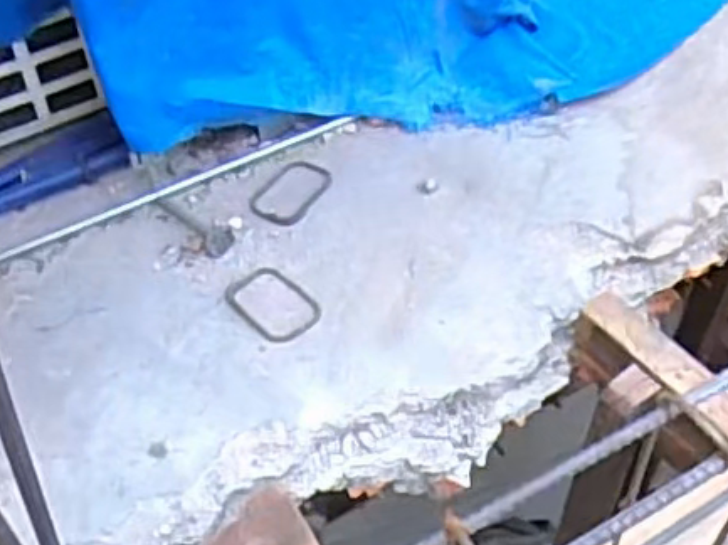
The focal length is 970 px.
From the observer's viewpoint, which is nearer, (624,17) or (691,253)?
(691,253)

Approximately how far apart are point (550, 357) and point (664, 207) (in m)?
0.30

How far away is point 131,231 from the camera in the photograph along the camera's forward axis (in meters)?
1.39

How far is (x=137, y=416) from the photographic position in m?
1.19

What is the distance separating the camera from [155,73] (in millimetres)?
1307

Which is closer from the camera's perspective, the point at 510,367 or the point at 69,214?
the point at 510,367

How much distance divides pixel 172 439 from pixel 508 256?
515mm

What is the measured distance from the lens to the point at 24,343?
1.25m

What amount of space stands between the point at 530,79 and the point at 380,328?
1.682 ft

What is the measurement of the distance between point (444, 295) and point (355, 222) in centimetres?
18.1

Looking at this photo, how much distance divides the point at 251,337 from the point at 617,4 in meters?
0.94

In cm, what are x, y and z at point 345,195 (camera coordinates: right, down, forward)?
(-2.7, -11.2, 141.9)

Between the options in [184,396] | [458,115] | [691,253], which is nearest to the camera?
[184,396]

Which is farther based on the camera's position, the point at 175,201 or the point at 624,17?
the point at 624,17

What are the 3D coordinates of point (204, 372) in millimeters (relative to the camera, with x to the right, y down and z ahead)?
(-203, 127, 1228)

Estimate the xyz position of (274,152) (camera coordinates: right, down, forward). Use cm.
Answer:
(-13.8, -18.6, 149.7)

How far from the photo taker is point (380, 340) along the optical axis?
1244mm

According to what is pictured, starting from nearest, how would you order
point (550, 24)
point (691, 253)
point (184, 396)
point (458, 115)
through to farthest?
point (184, 396)
point (691, 253)
point (458, 115)
point (550, 24)

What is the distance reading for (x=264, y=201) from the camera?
4.646 feet

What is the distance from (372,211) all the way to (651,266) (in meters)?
0.40

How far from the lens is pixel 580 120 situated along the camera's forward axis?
151.7 cm

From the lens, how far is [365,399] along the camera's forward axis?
119.2 cm

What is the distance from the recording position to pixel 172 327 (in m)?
1.27
